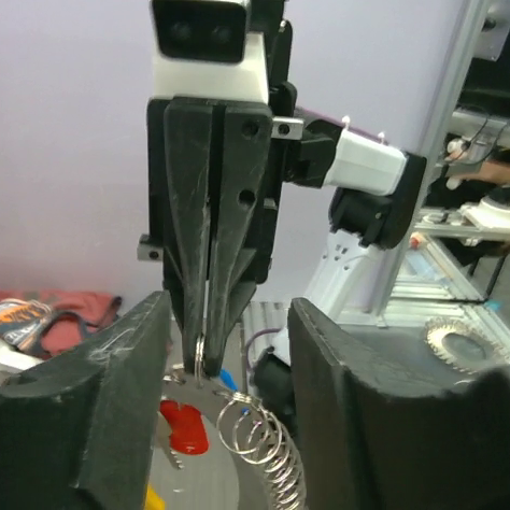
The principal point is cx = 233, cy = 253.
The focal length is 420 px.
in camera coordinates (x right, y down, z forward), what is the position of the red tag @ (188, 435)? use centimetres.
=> (-1.9, 7.7, 17.7)
